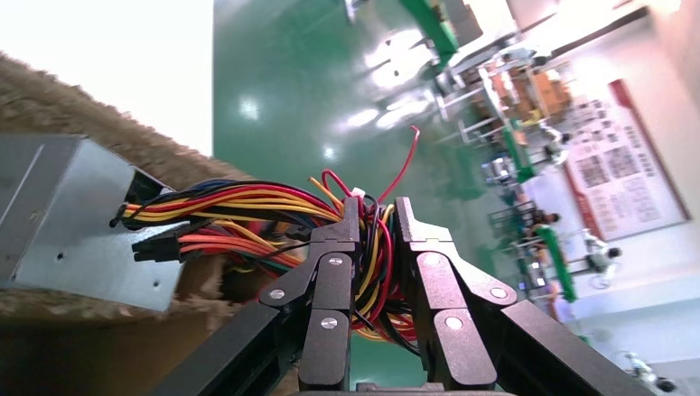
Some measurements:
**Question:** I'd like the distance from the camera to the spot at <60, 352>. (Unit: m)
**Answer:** Approximately 0.305 meters

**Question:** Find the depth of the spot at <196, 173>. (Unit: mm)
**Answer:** Approximately 308 millimeters

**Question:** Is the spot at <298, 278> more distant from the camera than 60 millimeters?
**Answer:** Yes

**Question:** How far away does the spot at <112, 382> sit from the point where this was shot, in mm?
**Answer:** Approximately 297 millimeters

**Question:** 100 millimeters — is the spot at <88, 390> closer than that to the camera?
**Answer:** No

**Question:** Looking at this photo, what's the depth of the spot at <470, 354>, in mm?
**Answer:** Approximately 78 millimeters

